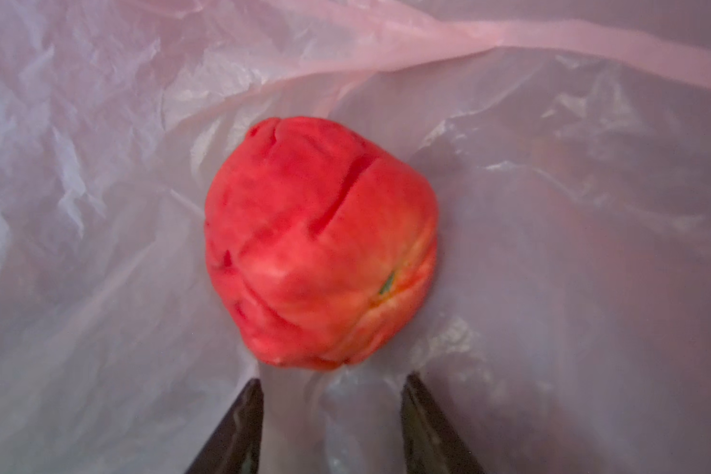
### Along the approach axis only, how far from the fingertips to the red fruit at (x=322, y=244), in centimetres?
0.8 centimetres

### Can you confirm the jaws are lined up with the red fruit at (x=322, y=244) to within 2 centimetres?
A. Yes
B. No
B

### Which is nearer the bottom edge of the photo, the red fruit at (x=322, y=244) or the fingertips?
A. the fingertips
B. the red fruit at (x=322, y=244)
A

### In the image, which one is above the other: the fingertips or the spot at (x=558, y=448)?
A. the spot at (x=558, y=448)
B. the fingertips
B

